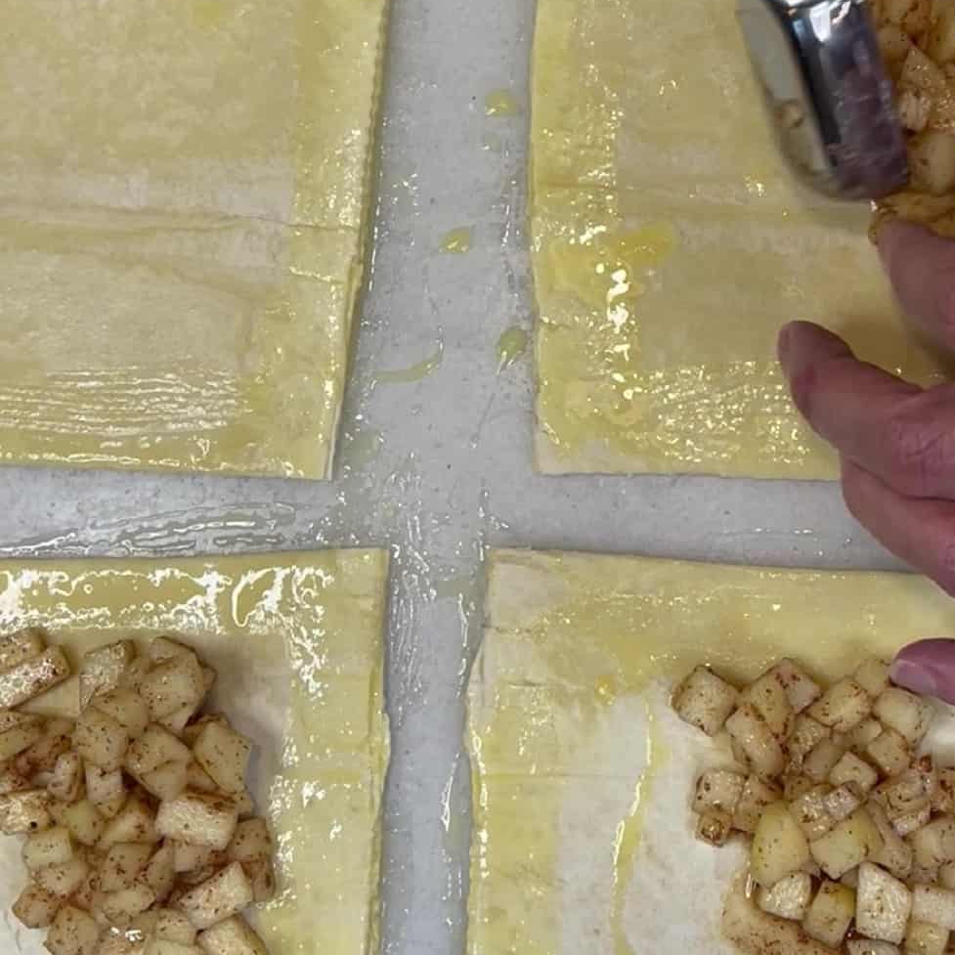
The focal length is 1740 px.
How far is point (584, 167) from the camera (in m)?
0.375
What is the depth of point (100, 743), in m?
0.347
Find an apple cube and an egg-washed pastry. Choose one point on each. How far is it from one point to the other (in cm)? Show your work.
Apple cube: pixel (776, 846), depth ≈ 34.7 cm
Egg-washed pastry: pixel (709, 156), depth ≈ 37.3 cm
Gap across the image ≈ 14.1 cm
Depth gap = 37.3 − 34.7 = 2.6 cm
Distance = √(gap across the image² + depth gap²) = √(14.1² + 2.6²) = 14.3 cm
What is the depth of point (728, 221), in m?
0.372
